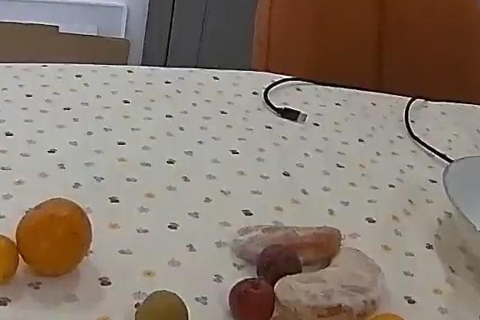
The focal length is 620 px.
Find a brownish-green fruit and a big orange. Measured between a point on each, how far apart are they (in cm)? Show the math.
Brownish-green fruit: pixel (162, 317), depth ≈ 29.1 cm
Big orange: pixel (55, 227), depth ≈ 31.8 cm
Difference in the image plane ≈ 7.0 cm
Depth difference = 31.8 − 29.1 = 2.7 cm
Total distance = √(difference in the image plane² + depth difference²) = √(7.0² + 2.7²) = 7.5 cm
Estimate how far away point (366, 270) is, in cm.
34.9
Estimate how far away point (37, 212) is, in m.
0.322
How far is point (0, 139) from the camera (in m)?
0.465
